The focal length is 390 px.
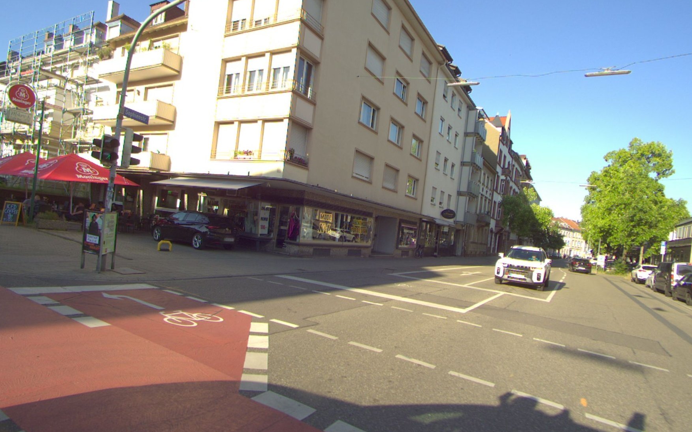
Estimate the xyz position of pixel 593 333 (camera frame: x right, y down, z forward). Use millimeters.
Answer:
(5261, 2409, 8240)

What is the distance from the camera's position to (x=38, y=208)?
15380mm

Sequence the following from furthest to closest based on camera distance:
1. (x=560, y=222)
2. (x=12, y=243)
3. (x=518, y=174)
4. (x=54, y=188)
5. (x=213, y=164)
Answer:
(x=518, y=174), (x=560, y=222), (x=54, y=188), (x=213, y=164), (x=12, y=243)

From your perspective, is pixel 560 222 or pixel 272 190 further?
pixel 560 222

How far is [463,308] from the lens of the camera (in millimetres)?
9185

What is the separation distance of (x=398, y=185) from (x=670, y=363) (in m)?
19.6

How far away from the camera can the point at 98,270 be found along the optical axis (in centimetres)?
820

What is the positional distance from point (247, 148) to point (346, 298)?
1047 centimetres

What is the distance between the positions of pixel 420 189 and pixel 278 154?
15460 mm

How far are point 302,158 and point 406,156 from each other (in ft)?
36.5

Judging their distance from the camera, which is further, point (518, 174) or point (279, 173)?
point (518, 174)

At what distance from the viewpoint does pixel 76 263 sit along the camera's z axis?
30.4 ft

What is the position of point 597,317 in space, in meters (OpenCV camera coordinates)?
(6.97, 2.71, 10.78)

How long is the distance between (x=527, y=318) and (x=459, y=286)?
4.96 metres

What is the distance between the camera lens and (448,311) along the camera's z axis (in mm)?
8549

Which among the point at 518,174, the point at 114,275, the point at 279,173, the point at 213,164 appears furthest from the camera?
the point at 518,174

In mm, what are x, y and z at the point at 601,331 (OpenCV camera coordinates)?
(5696, 2481, 8654)

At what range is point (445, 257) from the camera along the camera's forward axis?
119ft

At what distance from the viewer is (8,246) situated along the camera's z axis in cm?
1028

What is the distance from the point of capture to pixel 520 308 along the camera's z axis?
415 inches

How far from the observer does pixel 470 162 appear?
3733 cm

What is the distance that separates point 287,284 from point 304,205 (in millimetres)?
7392

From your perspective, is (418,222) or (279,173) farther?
(418,222)
